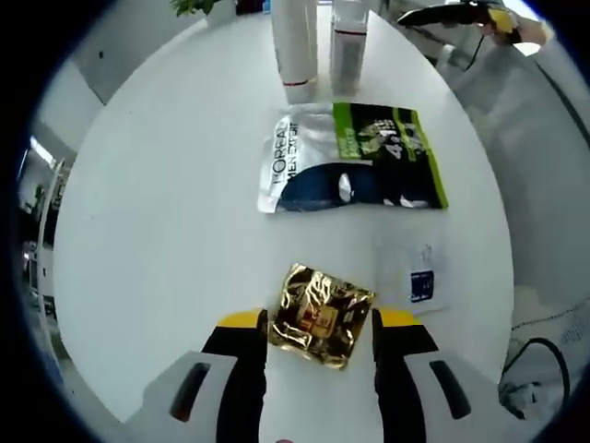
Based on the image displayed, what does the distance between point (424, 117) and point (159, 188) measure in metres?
0.306

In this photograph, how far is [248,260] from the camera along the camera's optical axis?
0.137m

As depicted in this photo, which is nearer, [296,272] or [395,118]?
[296,272]

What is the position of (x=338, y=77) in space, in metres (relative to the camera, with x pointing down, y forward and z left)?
(-0.155, 0.156, -0.025)

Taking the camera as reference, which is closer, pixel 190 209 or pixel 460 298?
pixel 460 298

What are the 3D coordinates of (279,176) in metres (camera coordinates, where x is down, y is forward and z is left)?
(-0.041, 0.151, 0.028)

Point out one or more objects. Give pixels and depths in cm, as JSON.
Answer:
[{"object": "green-and-silver pouch", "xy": [355, 157], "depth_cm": 15.2}, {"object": "white table", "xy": [157, 203], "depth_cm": 15.3}, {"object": "gold sachet", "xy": [321, 315], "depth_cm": 12.6}, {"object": "small white sachet", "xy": [420, 277], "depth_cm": 13.0}]

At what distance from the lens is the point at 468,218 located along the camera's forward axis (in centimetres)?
14.0

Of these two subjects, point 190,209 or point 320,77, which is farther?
point 320,77

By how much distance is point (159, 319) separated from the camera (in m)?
0.124

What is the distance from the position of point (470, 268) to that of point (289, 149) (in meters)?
0.191

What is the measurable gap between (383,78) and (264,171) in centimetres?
20.4

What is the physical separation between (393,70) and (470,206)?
22.0 cm

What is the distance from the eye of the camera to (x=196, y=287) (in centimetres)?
13.2

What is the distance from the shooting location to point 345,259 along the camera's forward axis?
0.135 metres

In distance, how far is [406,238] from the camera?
0.138 m

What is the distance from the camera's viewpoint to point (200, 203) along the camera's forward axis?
150 mm

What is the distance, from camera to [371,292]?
129 millimetres
